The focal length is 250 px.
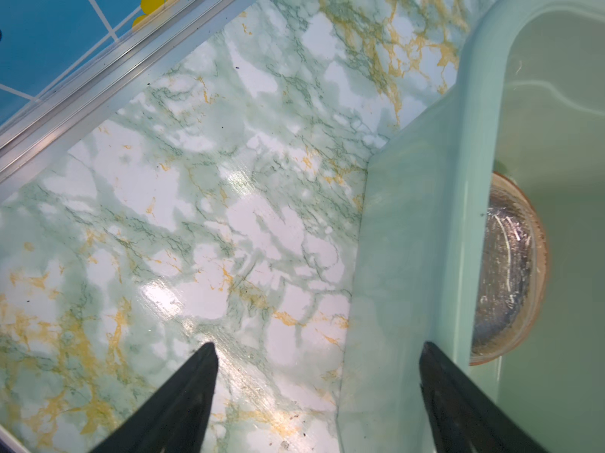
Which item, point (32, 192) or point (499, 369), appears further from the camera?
point (499, 369)

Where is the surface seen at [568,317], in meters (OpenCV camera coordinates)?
(0.262, 0.084, 0.242)

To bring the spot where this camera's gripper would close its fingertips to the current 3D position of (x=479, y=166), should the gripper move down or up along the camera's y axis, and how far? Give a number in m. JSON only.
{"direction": "up", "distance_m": 0.066}

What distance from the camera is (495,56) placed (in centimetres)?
8.6

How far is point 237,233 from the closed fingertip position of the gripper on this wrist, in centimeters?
19.0

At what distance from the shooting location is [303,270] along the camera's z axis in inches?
10.98

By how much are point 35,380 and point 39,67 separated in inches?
11.20

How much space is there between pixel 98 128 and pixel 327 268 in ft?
0.870

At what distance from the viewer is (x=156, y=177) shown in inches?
10.22

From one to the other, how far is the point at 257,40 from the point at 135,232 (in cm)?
22.3

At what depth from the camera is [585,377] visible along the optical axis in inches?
8.91

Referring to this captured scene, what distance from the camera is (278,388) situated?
28.5 centimetres

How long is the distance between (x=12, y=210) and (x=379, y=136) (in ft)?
1.212

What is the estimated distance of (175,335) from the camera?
27.0 cm

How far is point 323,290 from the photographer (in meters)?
0.282

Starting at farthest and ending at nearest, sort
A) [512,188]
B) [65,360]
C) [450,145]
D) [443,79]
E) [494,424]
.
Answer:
1. [443,79]
2. [65,360]
3. [512,188]
4. [450,145]
5. [494,424]

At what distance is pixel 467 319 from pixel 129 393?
12.48 inches

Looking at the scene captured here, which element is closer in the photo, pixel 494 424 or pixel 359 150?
pixel 494 424

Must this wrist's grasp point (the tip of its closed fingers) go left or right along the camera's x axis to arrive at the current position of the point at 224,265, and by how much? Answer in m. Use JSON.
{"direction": "left", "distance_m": 0.084}

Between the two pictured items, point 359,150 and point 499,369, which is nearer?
point 359,150

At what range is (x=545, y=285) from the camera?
0.245 m

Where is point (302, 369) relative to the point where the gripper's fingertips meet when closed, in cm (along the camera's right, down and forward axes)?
(-0.3, 10.1, 18.9)

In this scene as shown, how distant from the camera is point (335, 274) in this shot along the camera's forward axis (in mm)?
283

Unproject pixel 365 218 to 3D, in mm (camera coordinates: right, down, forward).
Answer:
(66, -8, 258)

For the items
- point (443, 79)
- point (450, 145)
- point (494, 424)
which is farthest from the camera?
point (443, 79)

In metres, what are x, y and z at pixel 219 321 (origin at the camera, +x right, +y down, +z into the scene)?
(-0.085, 0.092, 0.274)

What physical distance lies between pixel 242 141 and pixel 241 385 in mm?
242
